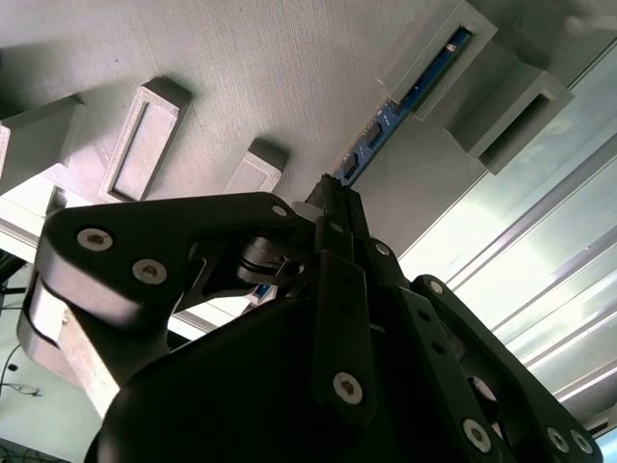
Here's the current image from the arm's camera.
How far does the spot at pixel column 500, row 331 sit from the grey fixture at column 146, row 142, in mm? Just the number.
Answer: 214
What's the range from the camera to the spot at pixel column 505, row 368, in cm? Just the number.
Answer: 10
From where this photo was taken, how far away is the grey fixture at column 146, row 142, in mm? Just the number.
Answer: 158
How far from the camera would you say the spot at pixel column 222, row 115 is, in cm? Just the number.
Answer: 16
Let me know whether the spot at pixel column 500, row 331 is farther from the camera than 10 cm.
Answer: Yes
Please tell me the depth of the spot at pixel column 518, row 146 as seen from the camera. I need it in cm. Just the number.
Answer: 14
